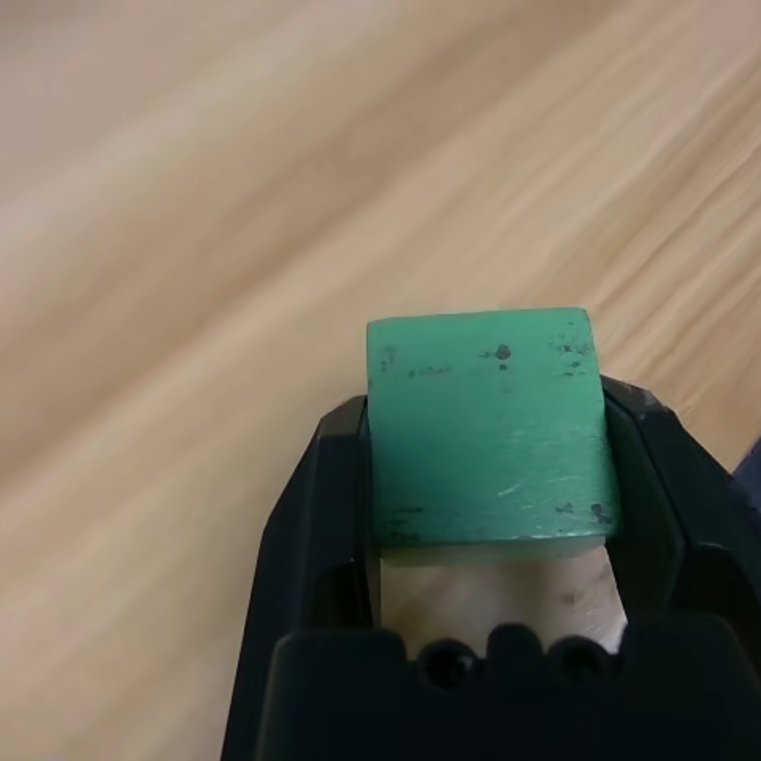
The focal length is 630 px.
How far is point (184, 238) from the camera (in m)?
0.211
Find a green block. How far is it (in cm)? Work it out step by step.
Pixel: (489, 425)
Opposite edges: (481, 311), (498, 542)
Span in the image = sqrt((498 - 481)^2 + (542 - 311)^2) = 232 px
Real span: about 4.3 cm
Distance = focal length * real span / span in the image = 630 * 4.3 / 232 = 11.7 cm
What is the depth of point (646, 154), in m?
0.229
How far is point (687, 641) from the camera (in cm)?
6.1
